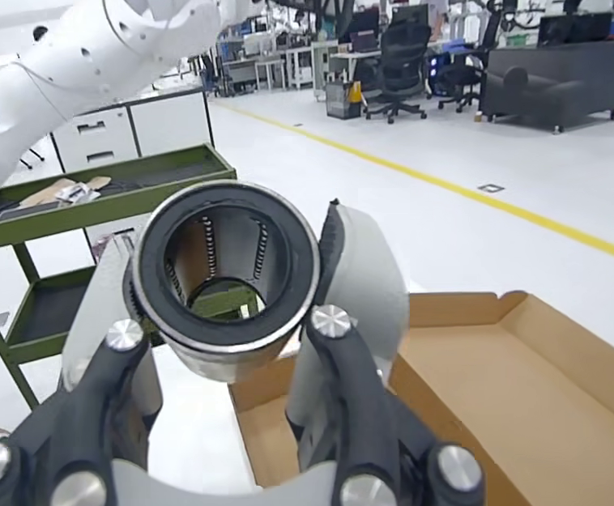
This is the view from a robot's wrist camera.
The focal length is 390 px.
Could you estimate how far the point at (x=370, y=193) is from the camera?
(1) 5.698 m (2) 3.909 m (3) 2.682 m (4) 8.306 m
3
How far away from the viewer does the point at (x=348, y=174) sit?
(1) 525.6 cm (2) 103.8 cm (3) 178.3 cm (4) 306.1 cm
4
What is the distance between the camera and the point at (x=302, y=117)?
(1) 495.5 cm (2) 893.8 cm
1
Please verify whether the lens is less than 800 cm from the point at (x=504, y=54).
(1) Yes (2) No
1
